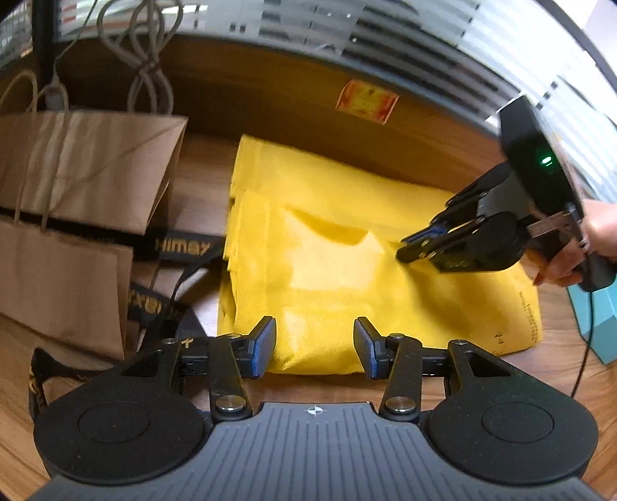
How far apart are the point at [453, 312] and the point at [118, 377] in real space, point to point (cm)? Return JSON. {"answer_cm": 22.8}
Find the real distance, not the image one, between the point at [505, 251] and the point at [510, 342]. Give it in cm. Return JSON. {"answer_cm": 13.9}
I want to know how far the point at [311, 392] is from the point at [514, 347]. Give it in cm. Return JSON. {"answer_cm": 20.5}
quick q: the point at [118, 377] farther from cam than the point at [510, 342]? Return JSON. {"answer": false}
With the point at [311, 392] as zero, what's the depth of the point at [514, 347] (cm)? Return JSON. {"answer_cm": 4.7}
